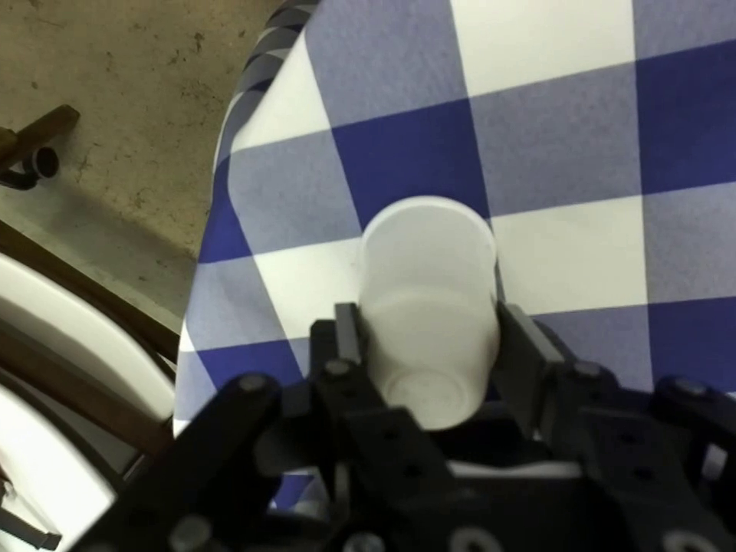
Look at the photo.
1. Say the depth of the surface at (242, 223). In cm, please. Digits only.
20.7
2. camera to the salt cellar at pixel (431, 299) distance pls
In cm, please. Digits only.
15.6
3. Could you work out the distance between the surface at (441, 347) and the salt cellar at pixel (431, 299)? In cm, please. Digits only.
1.3
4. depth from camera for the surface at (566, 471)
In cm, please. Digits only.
10.5
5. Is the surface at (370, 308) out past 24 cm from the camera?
No.
